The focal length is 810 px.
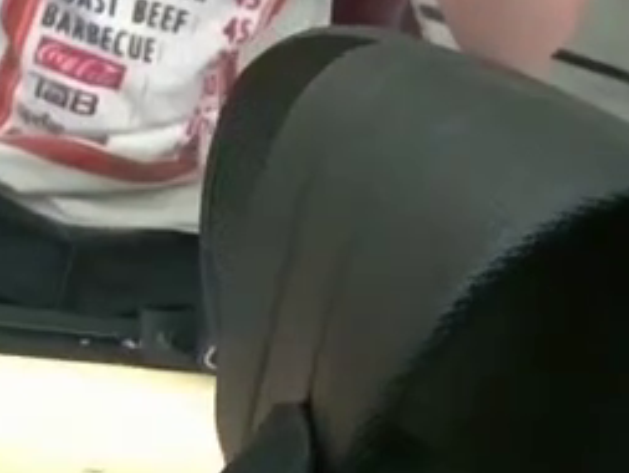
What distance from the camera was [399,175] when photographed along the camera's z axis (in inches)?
4.22

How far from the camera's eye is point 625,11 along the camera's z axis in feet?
9.926

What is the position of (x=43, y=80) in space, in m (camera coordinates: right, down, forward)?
(-0.193, -0.110, 0.576)

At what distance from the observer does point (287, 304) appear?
0.117 metres

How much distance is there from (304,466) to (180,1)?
1.765ft

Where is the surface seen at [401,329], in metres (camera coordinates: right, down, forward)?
(0.009, 0.010, 0.088)

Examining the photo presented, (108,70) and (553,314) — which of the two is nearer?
(553,314)

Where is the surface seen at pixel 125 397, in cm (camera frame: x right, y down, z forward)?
(-6.9, 5.9, 29.1)

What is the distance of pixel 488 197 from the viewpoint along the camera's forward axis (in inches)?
3.69

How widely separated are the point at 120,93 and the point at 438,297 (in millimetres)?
539

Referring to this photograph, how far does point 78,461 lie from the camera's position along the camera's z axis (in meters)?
0.268

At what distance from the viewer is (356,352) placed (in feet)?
0.313

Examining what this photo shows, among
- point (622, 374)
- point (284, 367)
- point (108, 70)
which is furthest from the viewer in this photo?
point (108, 70)

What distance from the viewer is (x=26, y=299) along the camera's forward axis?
1.855 feet

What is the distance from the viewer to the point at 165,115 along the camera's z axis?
0.606m

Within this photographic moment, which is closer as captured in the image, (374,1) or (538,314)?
(538,314)

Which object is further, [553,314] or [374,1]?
[374,1]

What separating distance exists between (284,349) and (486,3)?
0.526 metres

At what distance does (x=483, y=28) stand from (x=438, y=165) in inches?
20.76

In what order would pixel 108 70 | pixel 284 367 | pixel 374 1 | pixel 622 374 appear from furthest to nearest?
pixel 374 1, pixel 108 70, pixel 622 374, pixel 284 367

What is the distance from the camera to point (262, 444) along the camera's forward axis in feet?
0.295

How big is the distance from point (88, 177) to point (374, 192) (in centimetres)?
52.9

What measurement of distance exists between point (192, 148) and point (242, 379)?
1.675ft
